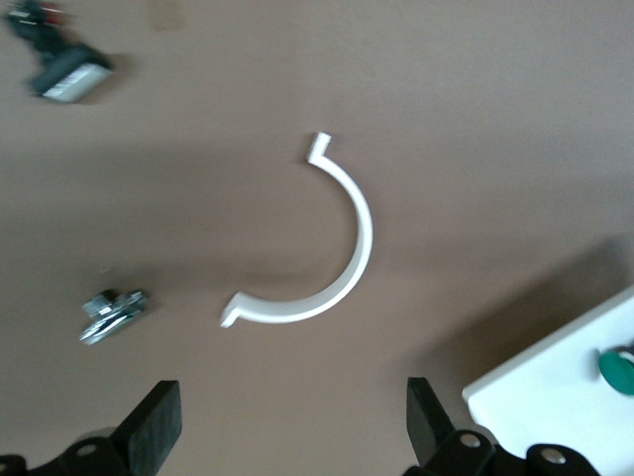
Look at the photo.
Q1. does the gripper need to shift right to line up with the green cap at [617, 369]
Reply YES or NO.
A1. YES

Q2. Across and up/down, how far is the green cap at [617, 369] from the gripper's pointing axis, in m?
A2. Right: 0.281m, then down: 0.069m.

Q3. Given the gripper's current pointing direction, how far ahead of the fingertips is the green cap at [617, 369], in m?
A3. 0.178m.

